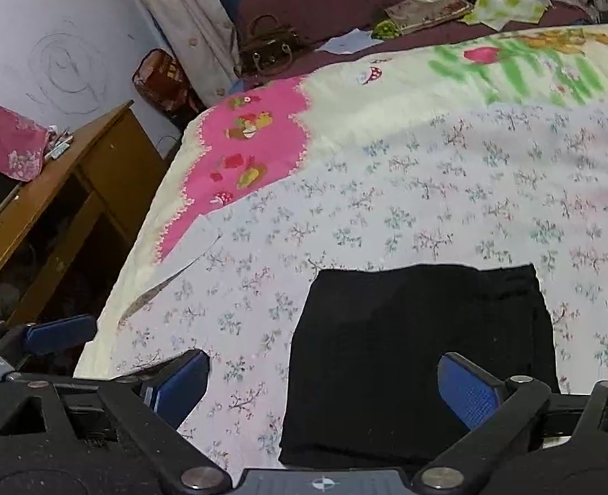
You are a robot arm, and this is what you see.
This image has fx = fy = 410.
### Locate the wooden desk and estimate the distance from the camera (cm). If it isn't there, say "NOT_FOUND".
column 63, row 212, 107.9 cm

